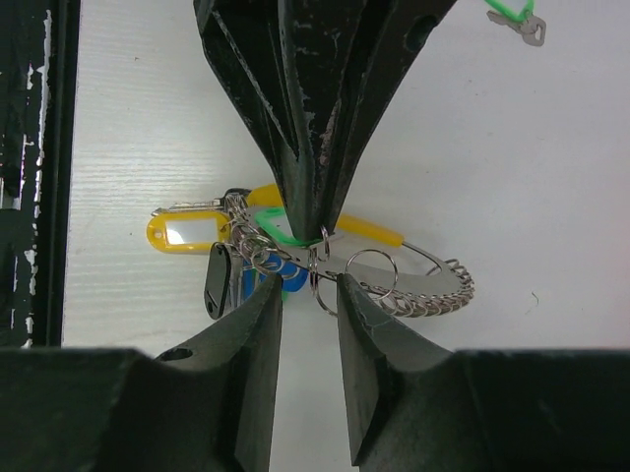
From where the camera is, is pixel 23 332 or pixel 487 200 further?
pixel 487 200

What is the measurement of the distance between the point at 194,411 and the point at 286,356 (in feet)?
0.617

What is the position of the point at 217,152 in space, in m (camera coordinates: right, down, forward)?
(-0.060, -0.052, 0.237)

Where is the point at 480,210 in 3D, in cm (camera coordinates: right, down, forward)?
(11.8, -1.9, 27.3)

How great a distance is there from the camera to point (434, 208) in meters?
0.265

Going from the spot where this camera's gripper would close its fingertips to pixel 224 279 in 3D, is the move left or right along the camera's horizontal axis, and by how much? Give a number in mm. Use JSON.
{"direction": "left", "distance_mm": 45}

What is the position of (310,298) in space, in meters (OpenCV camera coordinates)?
(-0.003, 0.038, 0.238)

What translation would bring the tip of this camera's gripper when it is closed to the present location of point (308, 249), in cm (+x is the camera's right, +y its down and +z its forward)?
(-0.1, -1.2, 0.6)

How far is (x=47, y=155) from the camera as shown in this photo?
0.709 feet

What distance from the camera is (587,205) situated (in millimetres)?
294

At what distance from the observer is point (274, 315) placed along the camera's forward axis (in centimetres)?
11.3

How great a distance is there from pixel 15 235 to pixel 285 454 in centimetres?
19.5

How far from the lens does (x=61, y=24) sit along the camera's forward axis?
227 mm

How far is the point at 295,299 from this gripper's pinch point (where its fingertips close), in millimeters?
90

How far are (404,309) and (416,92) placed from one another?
171 millimetres

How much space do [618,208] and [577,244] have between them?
0.170 ft

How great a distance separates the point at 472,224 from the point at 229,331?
226 mm

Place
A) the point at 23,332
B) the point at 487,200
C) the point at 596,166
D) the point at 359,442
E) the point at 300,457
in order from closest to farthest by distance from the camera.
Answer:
the point at 359,442
the point at 23,332
the point at 300,457
the point at 487,200
the point at 596,166

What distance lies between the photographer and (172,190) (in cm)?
22.9

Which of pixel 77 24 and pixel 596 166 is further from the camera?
pixel 596 166

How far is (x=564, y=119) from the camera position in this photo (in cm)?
30.0

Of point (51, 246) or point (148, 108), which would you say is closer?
point (51, 246)

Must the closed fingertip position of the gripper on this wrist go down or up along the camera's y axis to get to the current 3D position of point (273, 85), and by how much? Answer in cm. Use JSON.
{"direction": "up", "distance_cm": 6.2}

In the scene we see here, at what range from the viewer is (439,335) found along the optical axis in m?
0.253

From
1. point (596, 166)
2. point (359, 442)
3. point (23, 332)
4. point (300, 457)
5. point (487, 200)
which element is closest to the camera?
point (359, 442)

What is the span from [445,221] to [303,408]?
15.3 centimetres

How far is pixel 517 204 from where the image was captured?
28.0 cm
